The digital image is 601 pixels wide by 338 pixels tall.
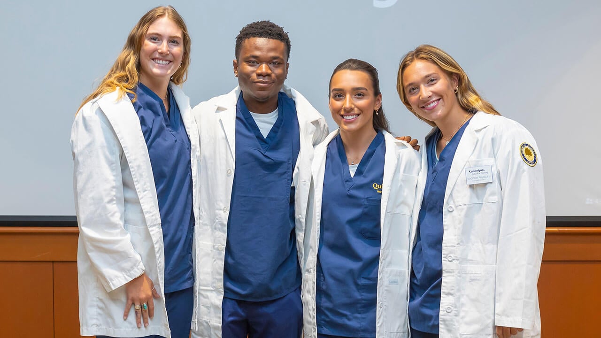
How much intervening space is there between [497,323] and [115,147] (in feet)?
4.20

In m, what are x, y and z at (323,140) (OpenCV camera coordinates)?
(0.09, -0.12, 1.97)

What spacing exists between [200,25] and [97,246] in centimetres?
139

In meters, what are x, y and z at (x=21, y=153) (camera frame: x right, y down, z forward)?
(-1.40, -0.08, 2.46)

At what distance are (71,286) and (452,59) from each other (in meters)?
1.99

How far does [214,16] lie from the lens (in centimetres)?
247

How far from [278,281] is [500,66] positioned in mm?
1627

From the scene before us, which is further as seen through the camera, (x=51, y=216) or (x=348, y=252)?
(x=51, y=216)

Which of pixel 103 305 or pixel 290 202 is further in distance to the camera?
pixel 290 202

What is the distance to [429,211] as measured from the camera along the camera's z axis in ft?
5.39

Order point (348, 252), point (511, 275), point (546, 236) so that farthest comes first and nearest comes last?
1. point (546, 236)
2. point (348, 252)
3. point (511, 275)

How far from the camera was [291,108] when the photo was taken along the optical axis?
196 centimetres

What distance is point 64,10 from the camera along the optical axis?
2.43 meters

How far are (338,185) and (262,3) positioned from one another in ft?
3.95

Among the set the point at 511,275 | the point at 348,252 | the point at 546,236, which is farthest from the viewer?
the point at 546,236

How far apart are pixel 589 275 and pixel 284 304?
158 cm

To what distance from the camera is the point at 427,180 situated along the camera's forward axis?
1.70m

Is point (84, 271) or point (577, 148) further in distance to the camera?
point (577, 148)

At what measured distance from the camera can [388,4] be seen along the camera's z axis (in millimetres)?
2498

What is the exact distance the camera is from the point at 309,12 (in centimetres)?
249

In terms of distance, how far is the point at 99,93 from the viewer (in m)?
1.58

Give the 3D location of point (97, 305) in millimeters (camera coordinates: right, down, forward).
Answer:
(-638, 430, 1531)

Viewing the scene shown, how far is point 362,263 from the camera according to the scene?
1685 mm
